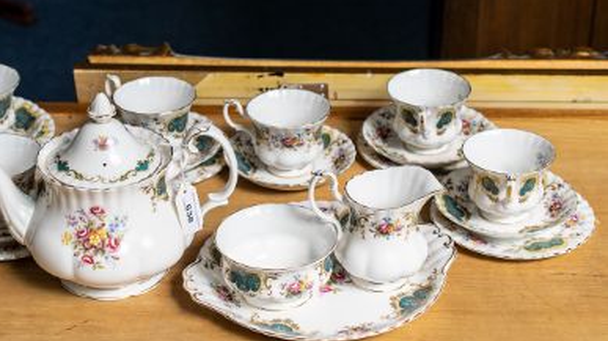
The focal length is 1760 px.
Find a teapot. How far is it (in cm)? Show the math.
Pixel: (107, 203)
Edge pixels: (3, 216), (233, 187)
Apparent size = √((233 − 3)² + (216 − 187)²) = 232 px
Physical size ≈ 20.8 cm
Depth = focal length × physical size ÷ apparent size = 1760 × 20.8 ÷ 232 = 157.8 cm
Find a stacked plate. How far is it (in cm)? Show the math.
Pixel: (517, 236)
Edge pixels: (431, 212), (594, 227)
Apparent size = √((594 − 431)² + (227 − 212)²) = 164 px
Physical size ≈ 15.8 cm
Depth = focal length × physical size ÷ apparent size = 1760 × 15.8 ÷ 164 = 169.6 cm
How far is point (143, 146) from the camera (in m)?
1.603
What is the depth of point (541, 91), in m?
1.928
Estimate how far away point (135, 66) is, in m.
1.942
